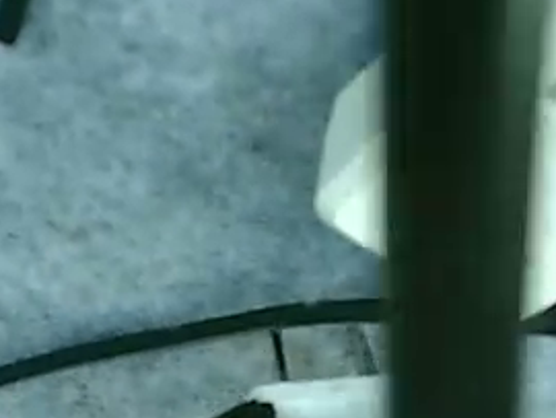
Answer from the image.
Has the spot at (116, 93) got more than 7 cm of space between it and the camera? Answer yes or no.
Yes.
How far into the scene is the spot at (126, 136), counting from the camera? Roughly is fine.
Around 12 cm.
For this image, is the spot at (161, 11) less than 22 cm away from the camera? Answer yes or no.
Yes.
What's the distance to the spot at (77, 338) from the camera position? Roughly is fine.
Around 14 cm.
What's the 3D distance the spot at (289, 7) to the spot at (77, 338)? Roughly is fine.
Around 7 cm.
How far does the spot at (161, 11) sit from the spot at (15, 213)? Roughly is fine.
Around 4 cm.
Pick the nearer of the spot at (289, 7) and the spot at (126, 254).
The spot at (289, 7).
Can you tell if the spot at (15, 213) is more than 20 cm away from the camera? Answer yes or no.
No.
